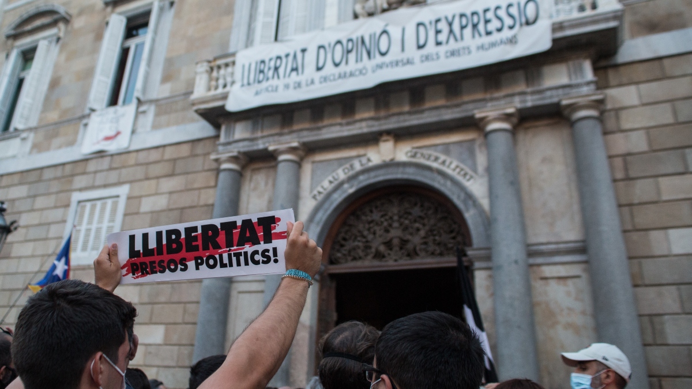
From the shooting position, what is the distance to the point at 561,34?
7137mm

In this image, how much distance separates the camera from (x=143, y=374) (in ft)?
10.9

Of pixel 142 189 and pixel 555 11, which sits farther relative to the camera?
pixel 142 189

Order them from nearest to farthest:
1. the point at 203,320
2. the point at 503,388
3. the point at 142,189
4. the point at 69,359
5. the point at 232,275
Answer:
the point at 69,359
the point at 232,275
the point at 503,388
the point at 203,320
the point at 142,189

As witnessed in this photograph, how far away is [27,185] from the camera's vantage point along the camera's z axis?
11672 millimetres

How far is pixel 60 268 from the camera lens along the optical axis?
8172 millimetres

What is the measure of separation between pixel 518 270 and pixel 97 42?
37.4 feet

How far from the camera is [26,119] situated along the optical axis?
12.5m

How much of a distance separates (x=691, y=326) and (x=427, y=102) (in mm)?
4653

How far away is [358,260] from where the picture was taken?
329 inches

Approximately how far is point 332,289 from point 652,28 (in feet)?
20.7

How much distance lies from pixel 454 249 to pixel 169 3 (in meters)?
9.05

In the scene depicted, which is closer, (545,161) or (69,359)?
(69,359)

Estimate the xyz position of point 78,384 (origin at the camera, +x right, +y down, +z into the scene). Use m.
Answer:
(-0.87, 0.61, 1.63)

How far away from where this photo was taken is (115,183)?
10570 millimetres

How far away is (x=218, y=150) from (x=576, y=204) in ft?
20.1

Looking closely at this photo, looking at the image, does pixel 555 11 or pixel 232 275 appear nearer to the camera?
pixel 232 275

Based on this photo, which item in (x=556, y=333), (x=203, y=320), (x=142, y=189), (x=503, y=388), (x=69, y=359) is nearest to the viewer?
(x=69, y=359)

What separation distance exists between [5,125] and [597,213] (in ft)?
46.3

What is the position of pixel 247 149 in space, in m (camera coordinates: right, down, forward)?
(-1.78, -0.82, 9.12)

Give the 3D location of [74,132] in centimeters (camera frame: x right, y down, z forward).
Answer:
(-627, -143, 1162)

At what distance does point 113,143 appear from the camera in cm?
1092

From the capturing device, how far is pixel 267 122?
920 cm
